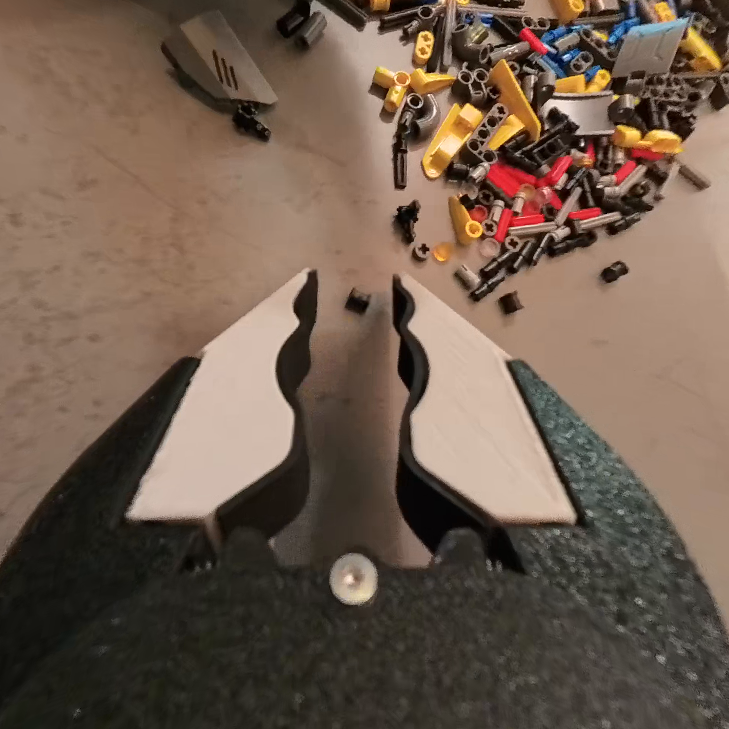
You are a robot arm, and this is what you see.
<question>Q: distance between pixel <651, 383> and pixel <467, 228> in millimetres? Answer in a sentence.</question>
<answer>The direct distance between pixel <651, 383> and pixel <467, 228> works out to 106 mm.</answer>
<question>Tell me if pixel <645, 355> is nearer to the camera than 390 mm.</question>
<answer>Yes.</answer>
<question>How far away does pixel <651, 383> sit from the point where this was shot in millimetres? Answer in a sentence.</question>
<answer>In camera coordinates, pixel <651, 383> has a depth of 183 mm.</answer>
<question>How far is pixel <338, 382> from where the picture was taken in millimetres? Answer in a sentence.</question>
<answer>In camera coordinates, pixel <338, 382> has a depth of 156 mm.</answer>
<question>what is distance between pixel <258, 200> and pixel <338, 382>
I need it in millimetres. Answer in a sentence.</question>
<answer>A straight line from pixel <258, 200> to pixel <338, 382> would be 78 mm long.</answer>
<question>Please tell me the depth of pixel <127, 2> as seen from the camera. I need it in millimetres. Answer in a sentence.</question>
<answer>Along the camera's viewing axis, pixel <127, 2> is 152 mm out.</answer>
